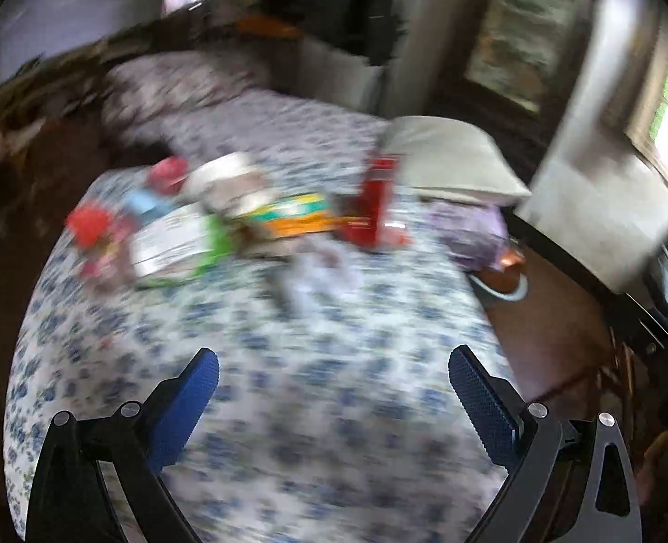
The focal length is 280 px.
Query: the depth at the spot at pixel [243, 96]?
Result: 118.5 cm
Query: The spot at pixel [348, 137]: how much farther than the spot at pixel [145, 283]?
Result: 80.1 cm
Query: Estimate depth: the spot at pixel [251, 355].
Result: 19.7 cm
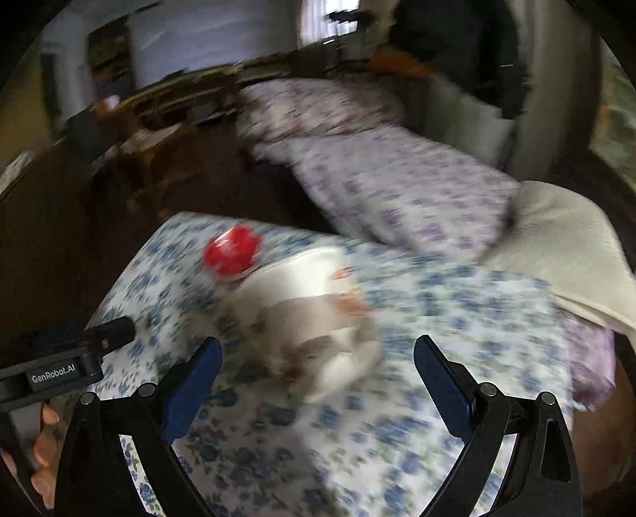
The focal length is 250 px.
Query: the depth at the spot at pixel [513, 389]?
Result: 13.2 cm
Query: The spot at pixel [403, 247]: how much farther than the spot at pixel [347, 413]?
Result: 36.1 cm
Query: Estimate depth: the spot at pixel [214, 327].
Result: 18.2 cm
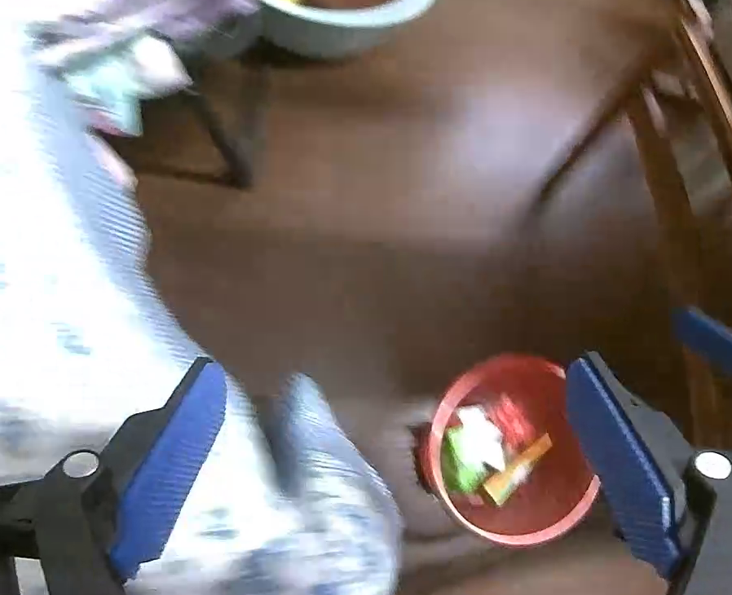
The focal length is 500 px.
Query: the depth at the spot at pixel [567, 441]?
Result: 55.2 cm
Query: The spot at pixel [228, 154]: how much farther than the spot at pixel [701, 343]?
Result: 42.8 cm
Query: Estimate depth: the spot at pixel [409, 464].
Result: 66.0 cm
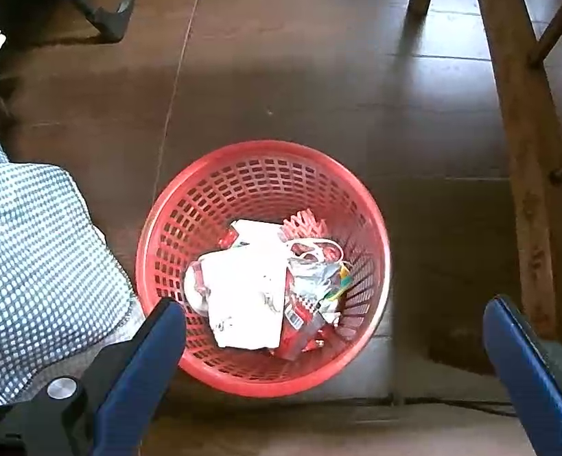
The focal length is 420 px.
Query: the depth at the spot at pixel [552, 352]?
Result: 7.7 cm
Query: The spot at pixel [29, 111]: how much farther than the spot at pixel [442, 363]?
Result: 17.7 cm
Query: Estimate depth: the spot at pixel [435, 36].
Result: 56.7 cm
